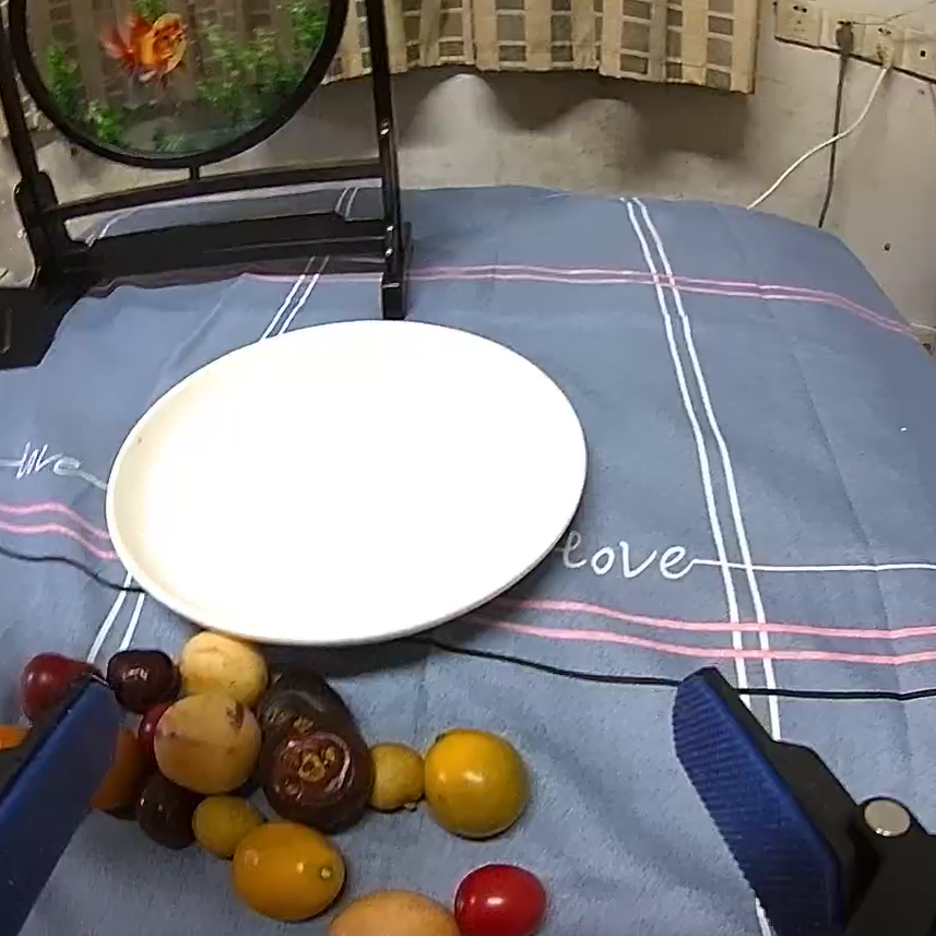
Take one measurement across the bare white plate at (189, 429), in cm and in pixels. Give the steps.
Actual span ~ 25.2 cm
Edge pixels: (105, 507), (585, 459)
Apparent span = sqrt((585 - 105)**2 + (507 - 459)**2) = 482 px
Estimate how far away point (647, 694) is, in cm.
26.4
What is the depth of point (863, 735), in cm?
22.7
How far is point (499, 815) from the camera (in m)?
0.22
